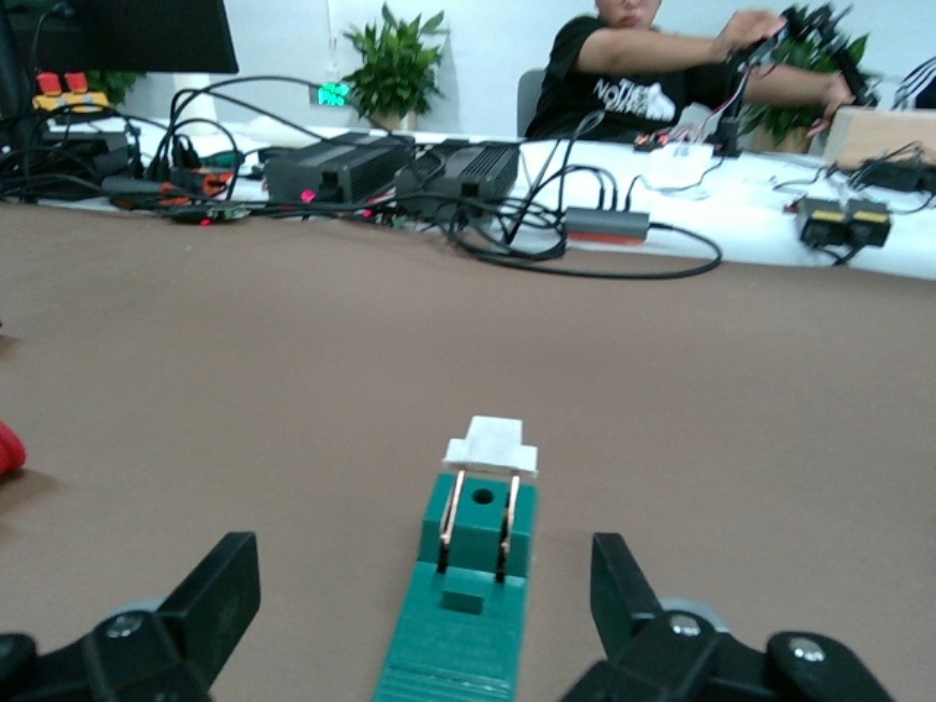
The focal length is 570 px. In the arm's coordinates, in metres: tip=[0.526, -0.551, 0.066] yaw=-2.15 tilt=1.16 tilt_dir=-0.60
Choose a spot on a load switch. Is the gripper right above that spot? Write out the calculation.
Load switch: at (471, 587)
Where the gripper would land: (438, 654)
Offset right in the image ≈ 0.011 m
Offset up in the image ≈ 0.022 m
Image right, in the arm's axes = (cos(yaw), sin(yaw)) = (cos(-2.15), sin(-2.15)) = (-0.547, -0.837)
Image up, in the arm's axes = (-sin(yaw), cos(yaw)) = (0.837, -0.547)
Move = offset right × image right + offset up × image up = 0.011 × (-0.547, -0.837) + 0.022 × (0.837, -0.547) = (0.012, -0.021) m
New position = tip + move = (0.526, -0.551) + (0.012, -0.021) = (0.538, -0.572) m
Distance to move = √(0.012² + (-0.021)²) = 0.024 m
Lined up (within 0.02 m)? 0.024 ≥ 0.02, so no
